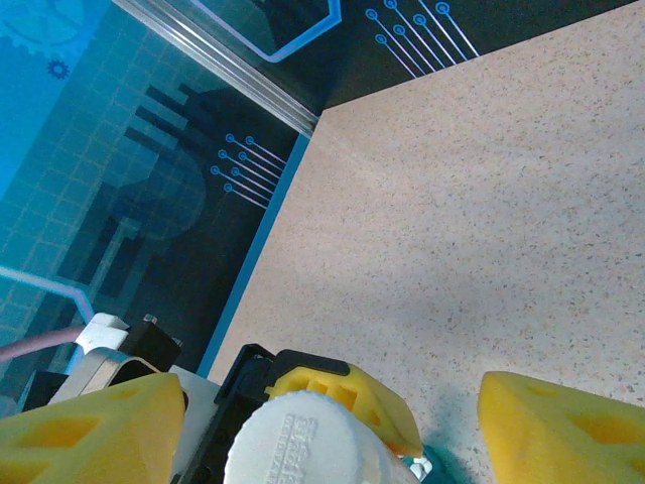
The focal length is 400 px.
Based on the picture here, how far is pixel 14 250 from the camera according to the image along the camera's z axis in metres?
0.616

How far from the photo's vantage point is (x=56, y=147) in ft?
2.092

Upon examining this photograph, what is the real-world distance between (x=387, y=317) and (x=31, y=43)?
2.234 feet

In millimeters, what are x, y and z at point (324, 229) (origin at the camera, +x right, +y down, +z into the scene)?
(0, -27, 635)

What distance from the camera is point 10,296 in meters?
0.617

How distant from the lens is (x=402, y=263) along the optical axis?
1.551ft

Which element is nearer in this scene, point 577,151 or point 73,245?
point 577,151

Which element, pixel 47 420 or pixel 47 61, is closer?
pixel 47 420

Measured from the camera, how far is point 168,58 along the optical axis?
2.371 ft

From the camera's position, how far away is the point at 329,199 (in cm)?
66.2

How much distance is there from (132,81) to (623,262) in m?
0.754

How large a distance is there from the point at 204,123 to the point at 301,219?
0.281 m

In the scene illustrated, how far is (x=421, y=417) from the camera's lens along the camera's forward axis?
37.2 centimetres

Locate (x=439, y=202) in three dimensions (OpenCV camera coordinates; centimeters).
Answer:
(13.7, -5.2, 46.8)

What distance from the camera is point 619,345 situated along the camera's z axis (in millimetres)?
279

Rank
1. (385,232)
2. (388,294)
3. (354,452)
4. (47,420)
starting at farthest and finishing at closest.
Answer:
1. (385,232)
2. (388,294)
3. (354,452)
4. (47,420)

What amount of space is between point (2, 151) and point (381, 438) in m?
0.722
